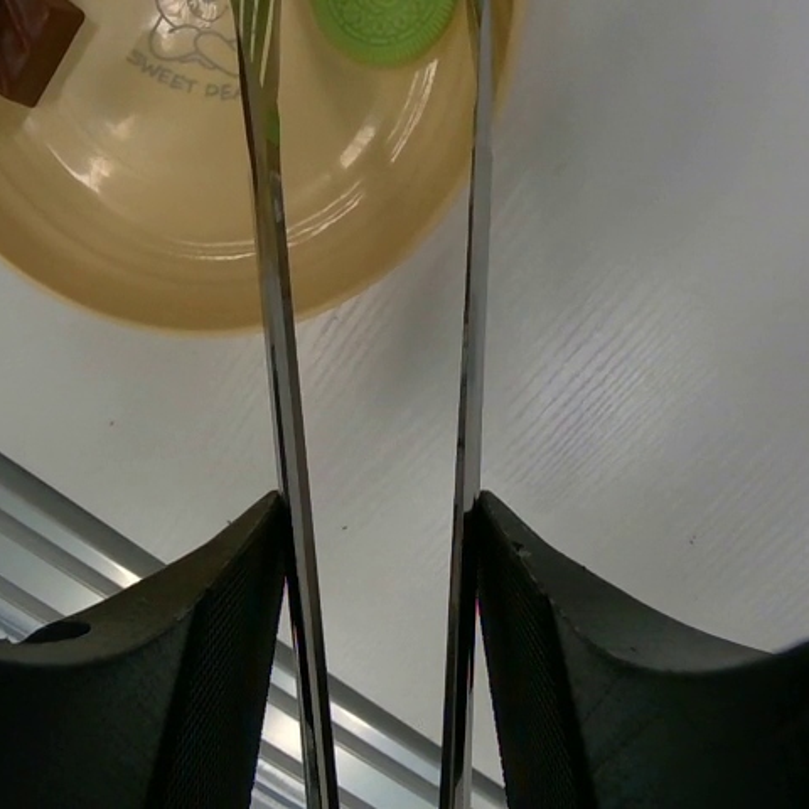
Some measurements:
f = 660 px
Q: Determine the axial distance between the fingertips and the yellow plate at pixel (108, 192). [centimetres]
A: Roughly 12.4 cm ahead of the tips.
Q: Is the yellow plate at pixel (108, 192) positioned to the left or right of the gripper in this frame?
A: Easy: left.
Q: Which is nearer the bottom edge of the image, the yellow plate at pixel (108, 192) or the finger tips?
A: The finger tips are closer to the bottom edge than the yellow plate at pixel (108, 192).
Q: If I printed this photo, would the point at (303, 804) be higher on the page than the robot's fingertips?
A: No.
